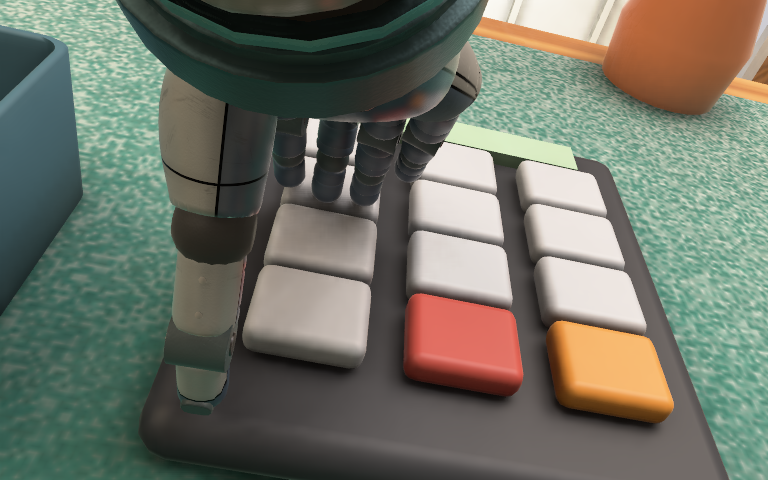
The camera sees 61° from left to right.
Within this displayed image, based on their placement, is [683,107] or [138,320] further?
[683,107]

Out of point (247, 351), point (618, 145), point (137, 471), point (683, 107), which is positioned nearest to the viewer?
point (137, 471)

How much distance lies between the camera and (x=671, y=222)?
405 millimetres

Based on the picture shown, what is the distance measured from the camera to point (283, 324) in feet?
0.759

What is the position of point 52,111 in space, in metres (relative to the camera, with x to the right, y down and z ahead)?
(-0.131, -0.051, 0.257)

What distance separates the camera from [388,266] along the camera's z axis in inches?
11.31

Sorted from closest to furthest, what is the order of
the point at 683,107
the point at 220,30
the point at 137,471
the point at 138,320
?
the point at 220,30 < the point at 137,471 < the point at 138,320 < the point at 683,107

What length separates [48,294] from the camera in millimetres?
261

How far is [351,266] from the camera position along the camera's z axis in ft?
0.861

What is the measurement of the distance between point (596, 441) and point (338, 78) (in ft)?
0.643

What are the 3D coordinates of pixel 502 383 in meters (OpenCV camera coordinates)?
(0.043, 0.053, 0.238)

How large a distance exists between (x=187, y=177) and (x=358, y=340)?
0.098m

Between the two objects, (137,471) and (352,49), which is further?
(137,471)

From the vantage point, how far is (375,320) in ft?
0.857

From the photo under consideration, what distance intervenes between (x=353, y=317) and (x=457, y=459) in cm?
6.2

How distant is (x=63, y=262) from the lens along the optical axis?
27.5cm

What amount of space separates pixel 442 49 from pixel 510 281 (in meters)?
0.211

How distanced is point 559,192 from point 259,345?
184 millimetres

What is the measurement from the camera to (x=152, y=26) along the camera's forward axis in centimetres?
9.2

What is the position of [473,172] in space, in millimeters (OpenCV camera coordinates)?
(46, -35, 335)

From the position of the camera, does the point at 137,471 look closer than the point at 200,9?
No

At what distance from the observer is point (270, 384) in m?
0.228

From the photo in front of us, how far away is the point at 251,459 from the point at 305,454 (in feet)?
0.058
